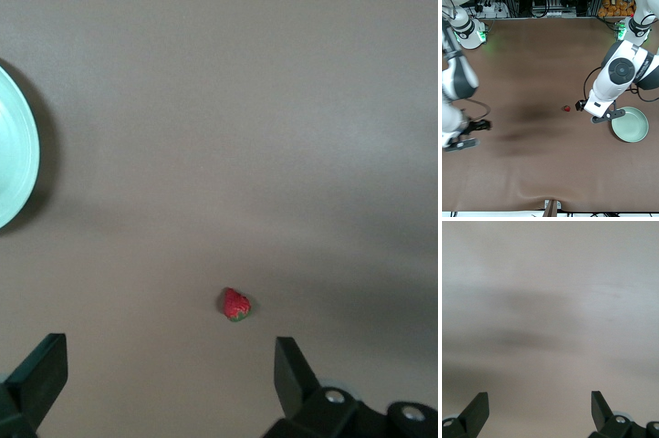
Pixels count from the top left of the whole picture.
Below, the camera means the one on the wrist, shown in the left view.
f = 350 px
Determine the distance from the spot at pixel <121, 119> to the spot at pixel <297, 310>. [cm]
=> 29.4 cm
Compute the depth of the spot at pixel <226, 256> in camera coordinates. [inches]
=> 15.8 in
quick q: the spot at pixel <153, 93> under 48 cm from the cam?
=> yes
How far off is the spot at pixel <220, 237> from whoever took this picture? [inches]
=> 15.6 in
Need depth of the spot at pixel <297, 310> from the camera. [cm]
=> 42.3 cm
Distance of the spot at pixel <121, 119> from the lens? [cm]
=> 35.9 cm
